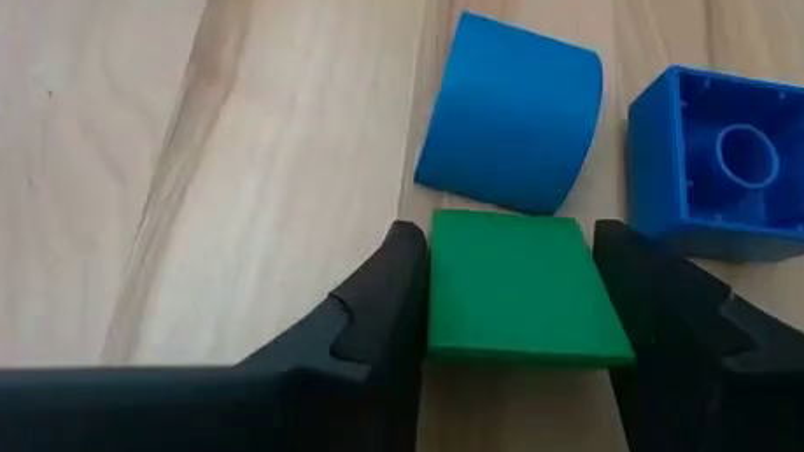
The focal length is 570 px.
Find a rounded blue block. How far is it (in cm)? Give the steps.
Position in the image: (510, 114)
Edges: (490, 203), (538, 35)
Apparent size = sqrt((538 - 490)^2 + (203 - 35)^2) = 175 px
Actual size ≈ 3.3 cm
Depth = focal length * actual size / apparent size = 570 * 3.3 / 175 = 10.7 cm
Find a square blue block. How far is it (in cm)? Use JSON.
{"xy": [738, 167], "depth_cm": 10.5}
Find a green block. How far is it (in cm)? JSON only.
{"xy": [515, 288], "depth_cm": 8.9}
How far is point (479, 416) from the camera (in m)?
0.099
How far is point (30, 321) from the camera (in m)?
0.092
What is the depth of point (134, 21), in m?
0.112
